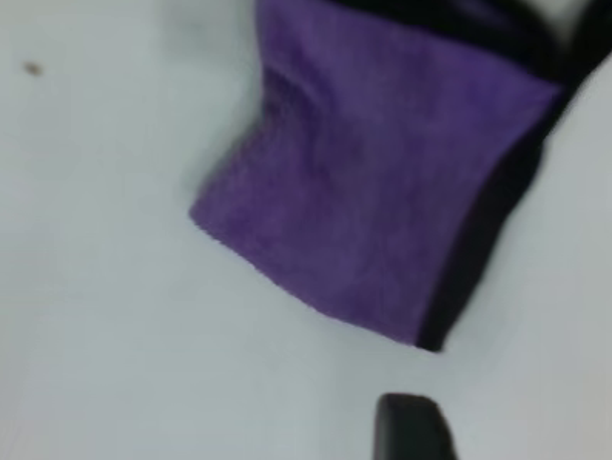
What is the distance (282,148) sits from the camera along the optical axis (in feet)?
1.106

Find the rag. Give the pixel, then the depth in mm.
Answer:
(393, 175), 336 mm

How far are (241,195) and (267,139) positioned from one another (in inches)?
0.92

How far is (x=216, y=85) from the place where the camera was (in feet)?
1.069

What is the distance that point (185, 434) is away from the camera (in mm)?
386

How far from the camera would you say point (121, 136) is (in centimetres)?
33.1

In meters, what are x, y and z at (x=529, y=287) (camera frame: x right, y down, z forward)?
(0.086, 0.022, 0.373)

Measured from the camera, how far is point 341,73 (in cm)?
32.4

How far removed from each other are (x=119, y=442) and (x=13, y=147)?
133 mm

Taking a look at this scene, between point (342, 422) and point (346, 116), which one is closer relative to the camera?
point (346, 116)

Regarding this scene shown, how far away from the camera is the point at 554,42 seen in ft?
1.079

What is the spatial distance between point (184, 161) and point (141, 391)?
0.101 m

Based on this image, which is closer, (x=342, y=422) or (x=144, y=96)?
(x=144, y=96)

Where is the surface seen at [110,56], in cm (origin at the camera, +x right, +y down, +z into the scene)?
(-6.7, -6.0, 31.7)

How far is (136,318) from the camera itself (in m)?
0.363

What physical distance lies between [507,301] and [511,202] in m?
0.045

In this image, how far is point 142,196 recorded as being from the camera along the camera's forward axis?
1.121 feet
